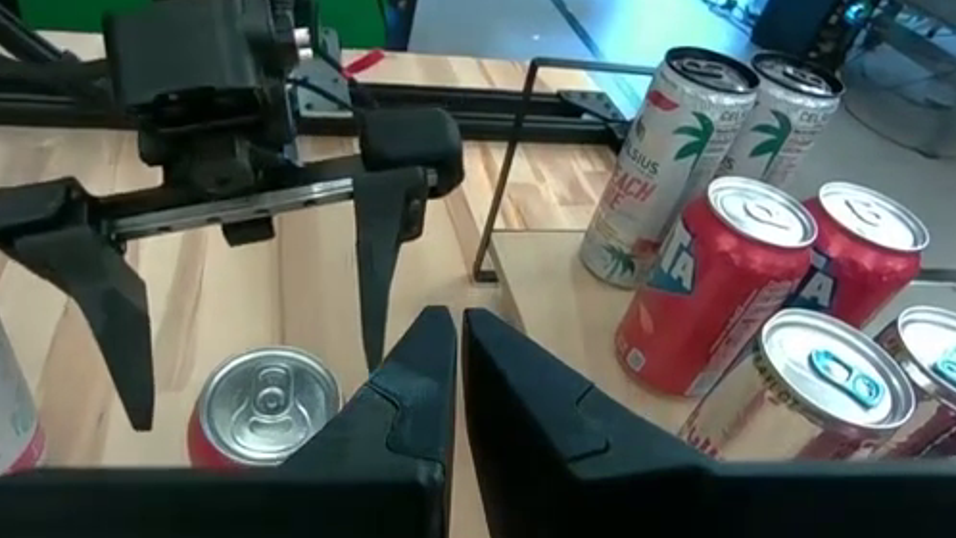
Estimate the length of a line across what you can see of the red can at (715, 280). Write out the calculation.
Physical size ≈ 12.7 cm
Edges: (642, 379), (781, 193)
Size in the image = √((781 - 642)² + (379 - 193)²) = 232 px
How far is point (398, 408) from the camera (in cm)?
6.9
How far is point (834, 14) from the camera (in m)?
2.886
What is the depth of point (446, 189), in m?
0.270
